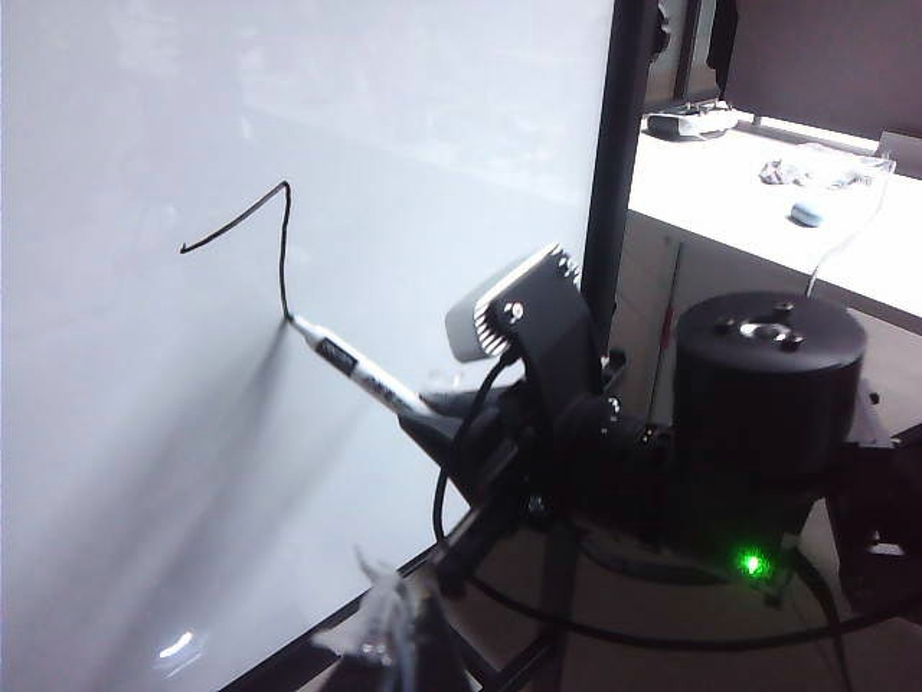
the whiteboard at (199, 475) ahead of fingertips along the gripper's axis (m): 0.249
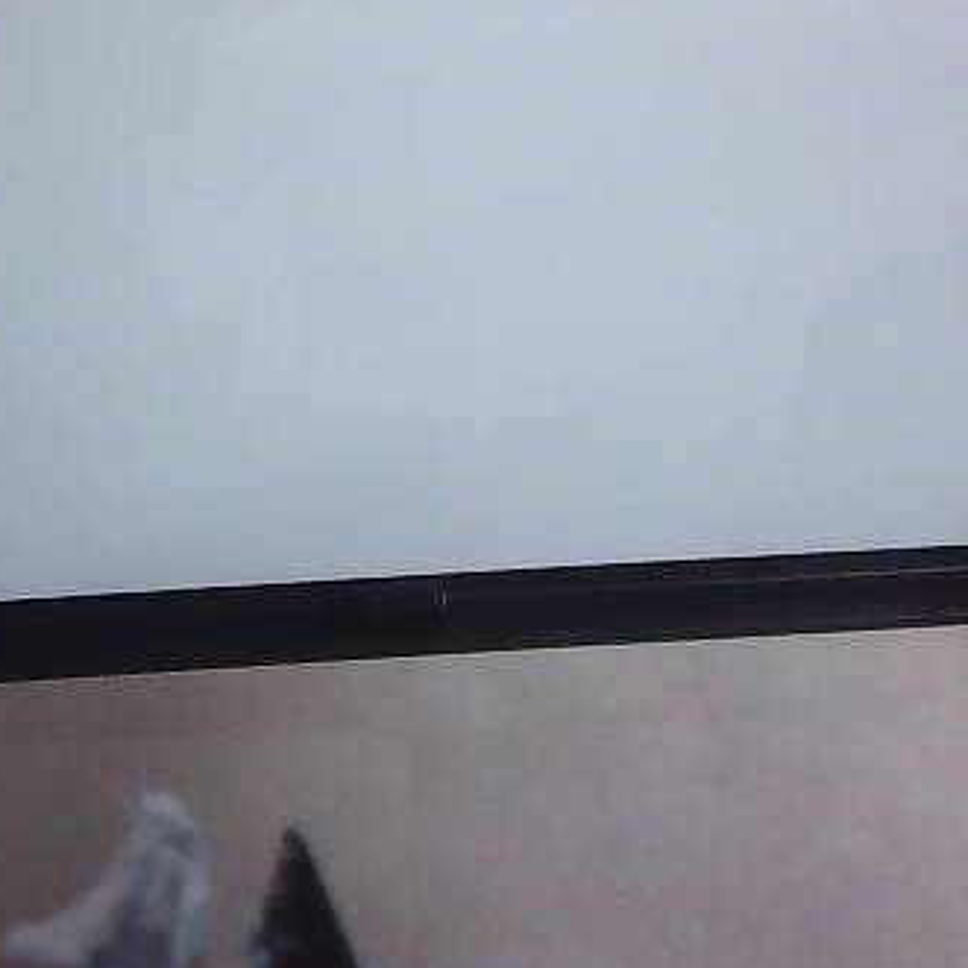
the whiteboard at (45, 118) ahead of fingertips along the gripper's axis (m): 0.316
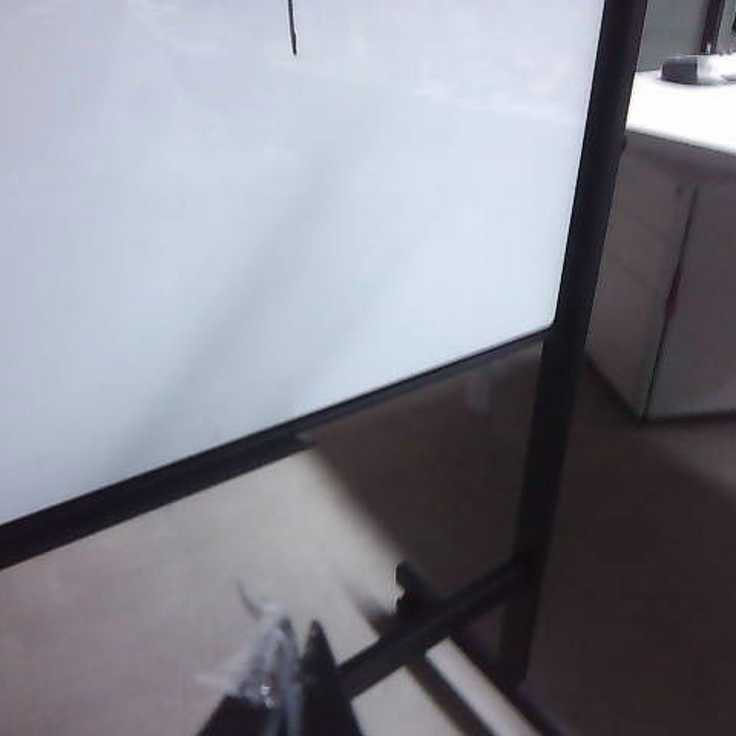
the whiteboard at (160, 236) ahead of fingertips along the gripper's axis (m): 0.357
